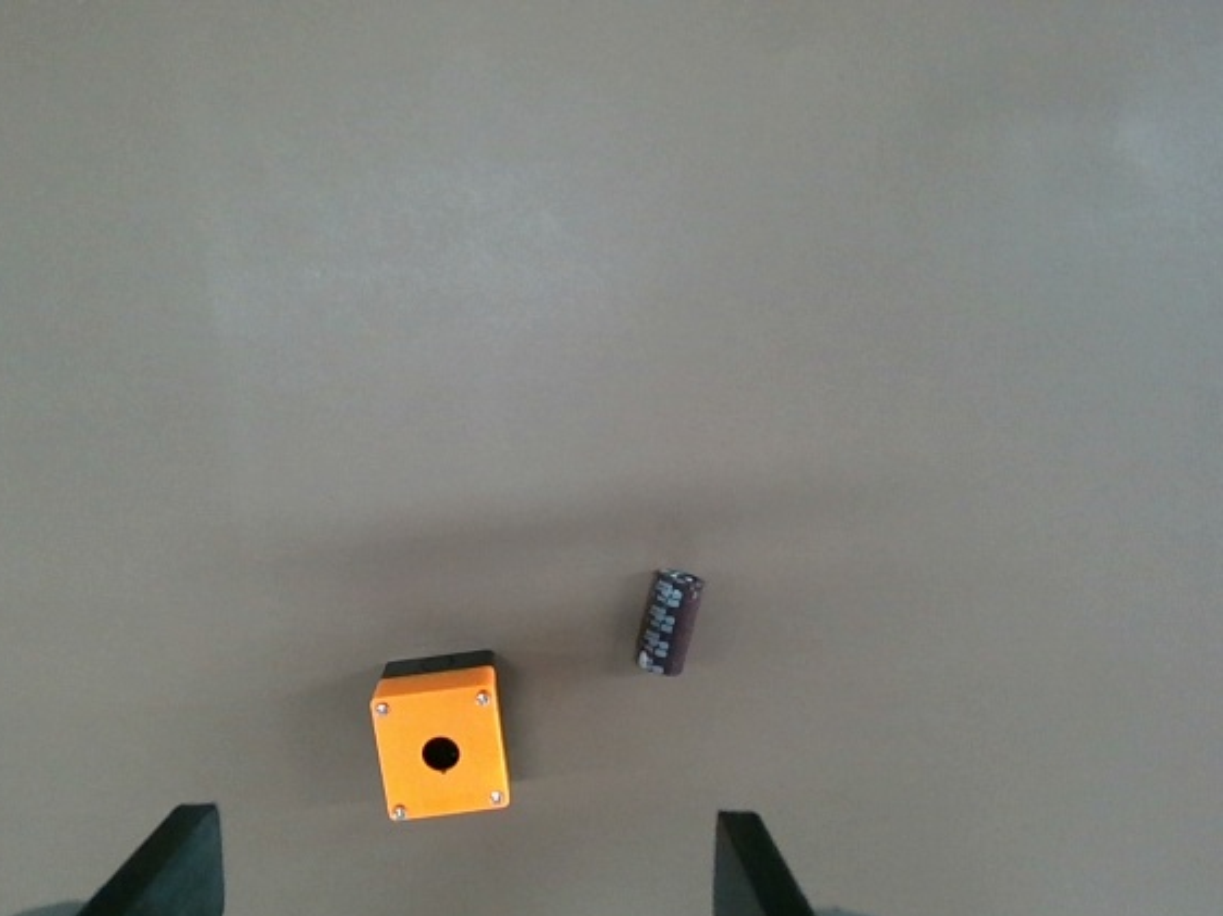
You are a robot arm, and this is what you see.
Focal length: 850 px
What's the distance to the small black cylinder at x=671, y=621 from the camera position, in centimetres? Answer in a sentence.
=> I'd say 51.9 centimetres.
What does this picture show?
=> A plain grey surface holds an orange and black box with a round hole in its face and a small dark cylinder with pale markings, with two dark gripper fingers at the bottom edge.
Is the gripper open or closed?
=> Open
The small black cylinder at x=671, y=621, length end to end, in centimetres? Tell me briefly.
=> 6.7 centimetres, roughly.
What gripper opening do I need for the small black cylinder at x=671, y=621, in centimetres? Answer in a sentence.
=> I'd estimate 3.2 centimetres.
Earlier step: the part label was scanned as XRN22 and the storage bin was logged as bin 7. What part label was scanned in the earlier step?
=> XRN22
